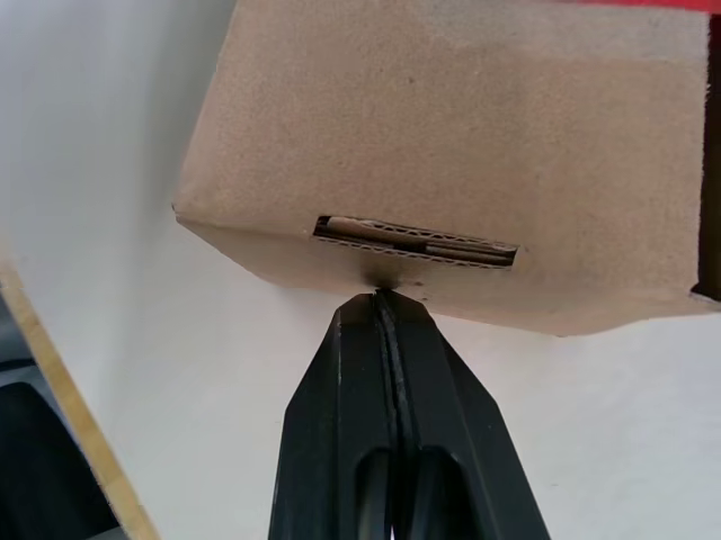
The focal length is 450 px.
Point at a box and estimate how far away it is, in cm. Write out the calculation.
Position in the image: (491, 160)
Opposite edges: (189, 146), (702, 177)
Apparent size = sqrt((702 - 189)^2 + (177 - 146)^2) = 514 px
Physical size: about 8.0 cm
Distance = focal length * physical size / apparent size = 450 * 8.0 / 514 = 7.0 cm
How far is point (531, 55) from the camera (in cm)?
7.1
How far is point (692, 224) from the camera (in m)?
0.063
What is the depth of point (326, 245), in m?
0.072
